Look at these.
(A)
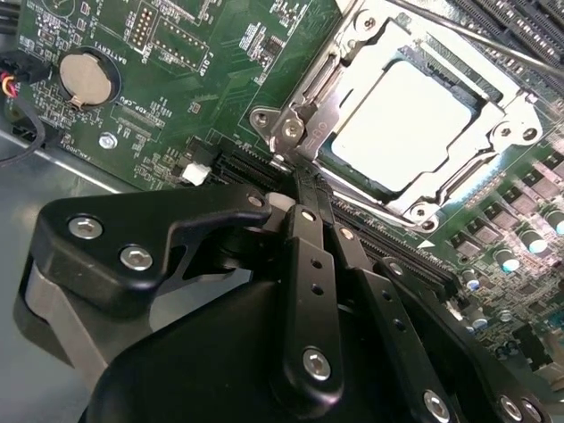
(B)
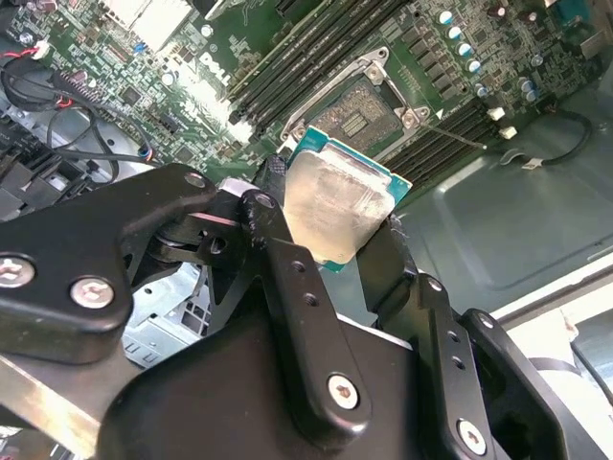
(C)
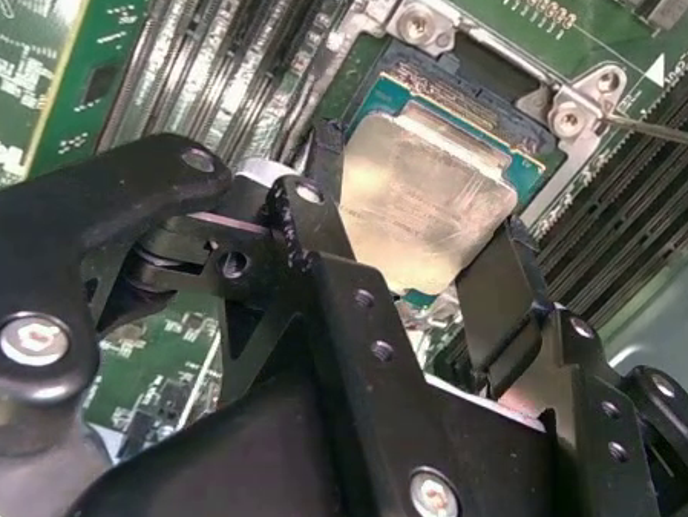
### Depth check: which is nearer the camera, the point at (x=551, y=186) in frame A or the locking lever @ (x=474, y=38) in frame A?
The locking lever @ (x=474, y=38) in frame A.

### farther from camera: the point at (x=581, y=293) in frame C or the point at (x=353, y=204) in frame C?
The point at (x=581, y=293) in frame C.

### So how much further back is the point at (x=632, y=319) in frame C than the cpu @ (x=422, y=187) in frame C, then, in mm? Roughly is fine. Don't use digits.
Fifty-three millimetres.

